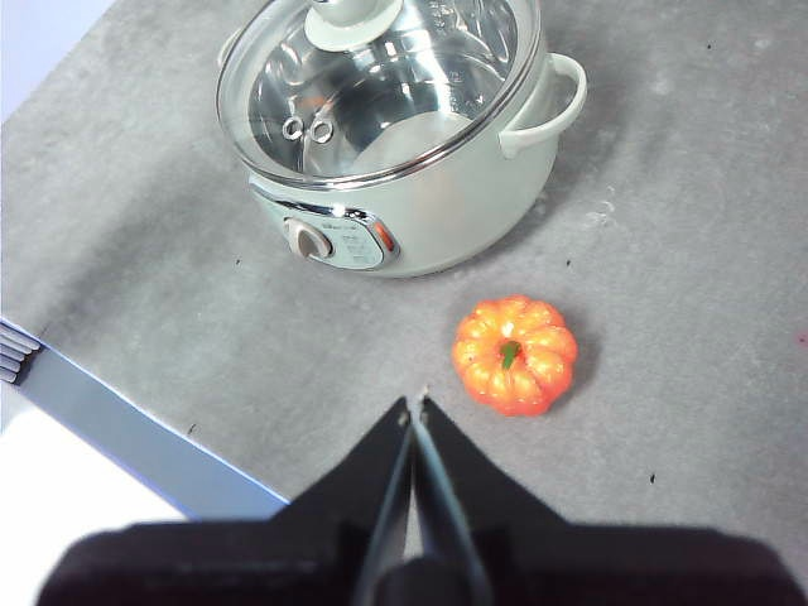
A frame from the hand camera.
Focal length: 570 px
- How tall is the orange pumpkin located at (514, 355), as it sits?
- Approx. 5.4 centimeters
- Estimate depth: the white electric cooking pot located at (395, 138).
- Approx. 52.6 centimeters
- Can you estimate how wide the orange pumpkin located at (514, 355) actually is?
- Approx. 8.0 centimeters
